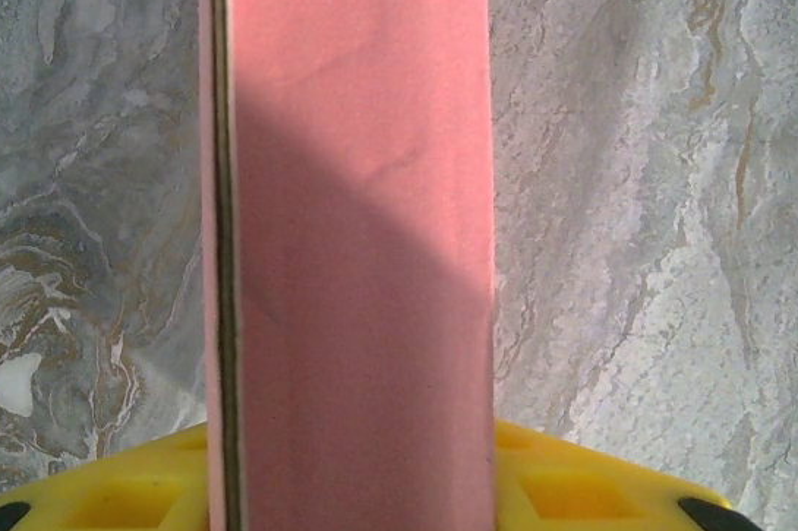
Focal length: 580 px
<question>How much higher or lower than the tool line is the pink sheet at column 358, row 82, as seen by the wrist camera?</question>
<answer>2.4 inches up</answer>
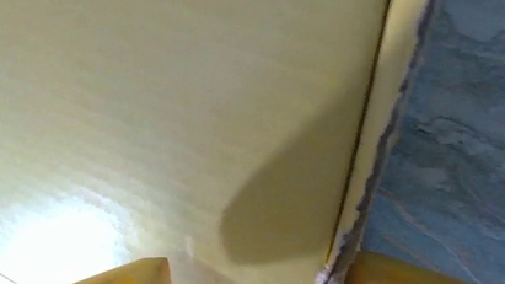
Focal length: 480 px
<question>How much higher or lower than the tool line is the box at column 137, row 41, as seen by the wrist camera?</question>
<answer>1.4 inches up</answer>
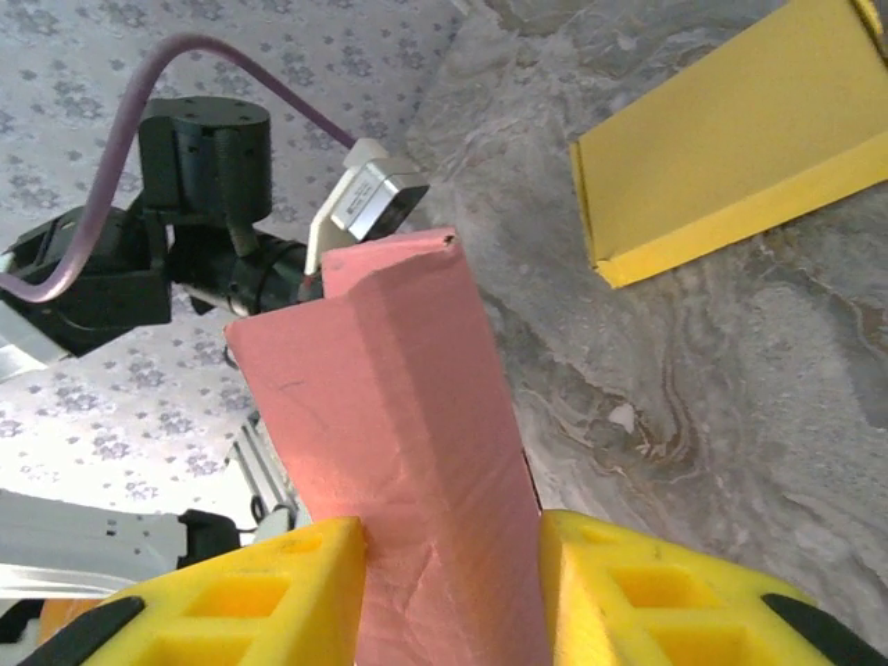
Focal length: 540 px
<question>How much higher or lower than the tool line is the yellow box at column 769, row 131, as seen by the wrist camera?</question>
<answer>1.7 inches up</answer>
